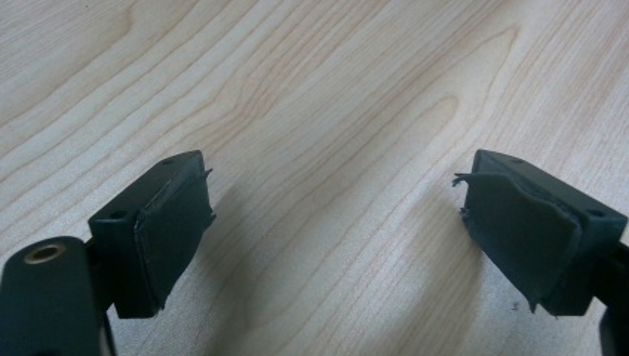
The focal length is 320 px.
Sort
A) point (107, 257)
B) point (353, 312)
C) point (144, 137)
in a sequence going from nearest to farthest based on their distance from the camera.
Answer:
point (107, 257) → point (353, 312) → point (144, 137)

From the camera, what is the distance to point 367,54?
0.425 ft

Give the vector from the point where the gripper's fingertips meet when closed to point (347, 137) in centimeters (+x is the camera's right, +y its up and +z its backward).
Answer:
(0.2, 1.7, -0.3)

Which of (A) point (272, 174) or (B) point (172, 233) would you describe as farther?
(A) point (272, 174)

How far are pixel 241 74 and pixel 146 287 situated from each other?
0.087 m

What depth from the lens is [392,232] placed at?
0.334 feet

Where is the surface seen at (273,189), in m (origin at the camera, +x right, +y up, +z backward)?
(-0.014, -0.004, -0.107)

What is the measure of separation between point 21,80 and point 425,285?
16.5cm

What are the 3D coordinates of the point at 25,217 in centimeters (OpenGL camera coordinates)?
(-9.5, -1.3, -10.5)

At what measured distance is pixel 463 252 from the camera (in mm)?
99

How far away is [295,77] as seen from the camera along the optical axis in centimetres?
12.5

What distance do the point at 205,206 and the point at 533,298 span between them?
0.086 meters

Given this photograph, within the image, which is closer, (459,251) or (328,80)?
(459,251)

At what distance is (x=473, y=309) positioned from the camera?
0.306 ft

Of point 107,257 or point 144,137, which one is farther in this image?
point 144,137

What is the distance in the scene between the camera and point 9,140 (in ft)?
0.377

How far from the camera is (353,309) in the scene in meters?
0.093

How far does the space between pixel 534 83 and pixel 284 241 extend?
11.3 centimetres

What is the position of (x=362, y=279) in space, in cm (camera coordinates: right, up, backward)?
(1.4, -3.0, -9.6)

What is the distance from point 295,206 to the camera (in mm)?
105

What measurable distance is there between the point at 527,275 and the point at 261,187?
77 millimetres

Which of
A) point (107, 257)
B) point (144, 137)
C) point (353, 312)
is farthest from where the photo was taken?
point (144, 137)

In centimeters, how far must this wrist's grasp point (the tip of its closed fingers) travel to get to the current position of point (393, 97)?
3.9

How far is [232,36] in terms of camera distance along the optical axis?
0.133 metres

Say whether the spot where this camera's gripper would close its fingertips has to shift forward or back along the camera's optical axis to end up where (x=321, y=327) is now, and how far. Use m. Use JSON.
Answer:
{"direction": "back", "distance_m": 0.020}

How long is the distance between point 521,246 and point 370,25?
104 millimetres

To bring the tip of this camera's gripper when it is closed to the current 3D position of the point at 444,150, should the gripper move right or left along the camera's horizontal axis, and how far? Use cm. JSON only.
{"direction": "right", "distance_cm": 3.6}
